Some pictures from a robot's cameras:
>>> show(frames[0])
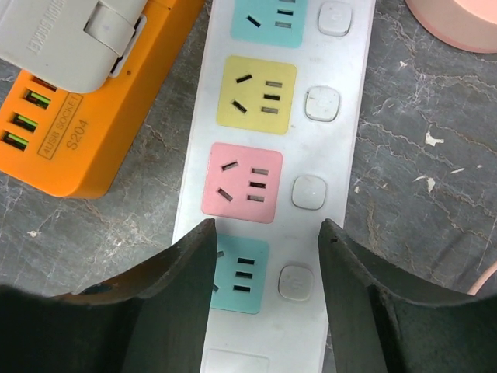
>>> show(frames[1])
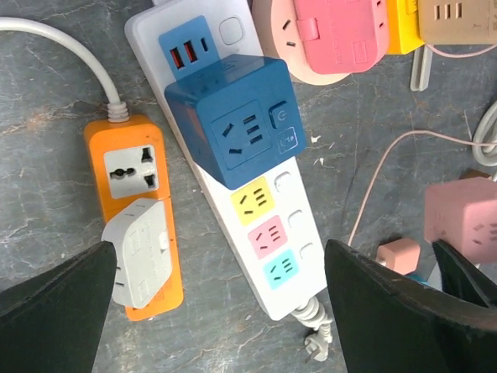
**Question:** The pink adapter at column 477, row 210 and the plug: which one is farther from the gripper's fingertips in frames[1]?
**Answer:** pink adapter

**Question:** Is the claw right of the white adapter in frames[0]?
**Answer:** yes

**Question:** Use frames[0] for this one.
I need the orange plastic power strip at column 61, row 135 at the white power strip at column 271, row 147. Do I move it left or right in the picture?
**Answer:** right

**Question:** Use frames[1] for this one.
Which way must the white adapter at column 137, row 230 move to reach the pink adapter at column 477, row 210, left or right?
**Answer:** right

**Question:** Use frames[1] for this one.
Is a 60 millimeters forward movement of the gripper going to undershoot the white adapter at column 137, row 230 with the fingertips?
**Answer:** no

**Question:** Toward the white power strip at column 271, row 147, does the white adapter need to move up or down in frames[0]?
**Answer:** down

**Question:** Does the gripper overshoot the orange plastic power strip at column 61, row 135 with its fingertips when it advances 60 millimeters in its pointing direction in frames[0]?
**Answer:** yes

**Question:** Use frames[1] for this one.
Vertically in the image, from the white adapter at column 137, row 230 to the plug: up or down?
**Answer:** up

